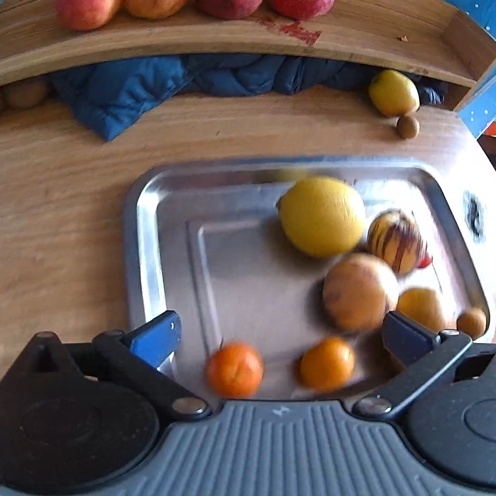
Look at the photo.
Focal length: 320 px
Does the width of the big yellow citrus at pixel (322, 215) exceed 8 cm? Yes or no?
No
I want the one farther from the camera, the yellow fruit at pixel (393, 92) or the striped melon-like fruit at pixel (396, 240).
The yellow fruit lies farther out.
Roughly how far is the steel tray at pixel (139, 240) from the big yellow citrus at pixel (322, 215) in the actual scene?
Estimated: 12.2 cm.
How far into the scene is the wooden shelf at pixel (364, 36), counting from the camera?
That's 30.3 cm.
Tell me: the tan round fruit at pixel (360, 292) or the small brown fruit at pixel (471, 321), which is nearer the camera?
The tan round fruit is in front.
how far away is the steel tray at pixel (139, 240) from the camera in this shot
19.3 cm or so.
